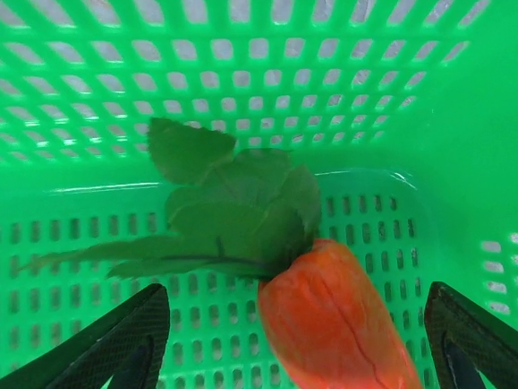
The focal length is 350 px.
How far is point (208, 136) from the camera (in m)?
0.10
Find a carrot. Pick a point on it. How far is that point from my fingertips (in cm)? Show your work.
Where the fingertips would meet: at (297, 302), depth ≈ 9.5 cm
Carrot: at (333, 337), depth ≈ 9.4 cm
Ahead = object depth − fingertip depth = 9.4 − 9.5 = -0.1 cm
Right of the fingertips ≈ 1.0 cm
Down from the fingertips ≈ 0.9 cm
Total distance = √(ahead² + right² + down²) = √((-0.1)² + 1.0² + 0.9²) = 1.3 cm
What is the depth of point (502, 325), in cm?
6.8
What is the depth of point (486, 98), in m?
0.09
